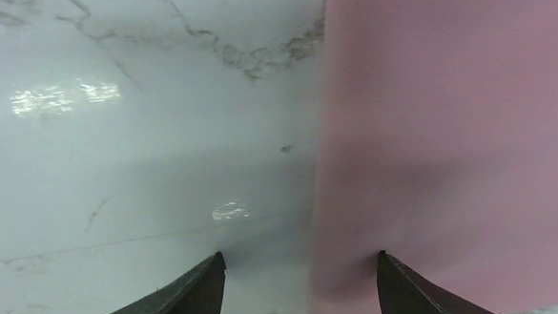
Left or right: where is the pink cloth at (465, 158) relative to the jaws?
With respect to the fingers, the pink cloth is located on the right.
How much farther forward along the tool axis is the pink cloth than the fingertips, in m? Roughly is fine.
In the gripper's forward direction, the gap from the tips to the pink cloth measures 0.03 meters.
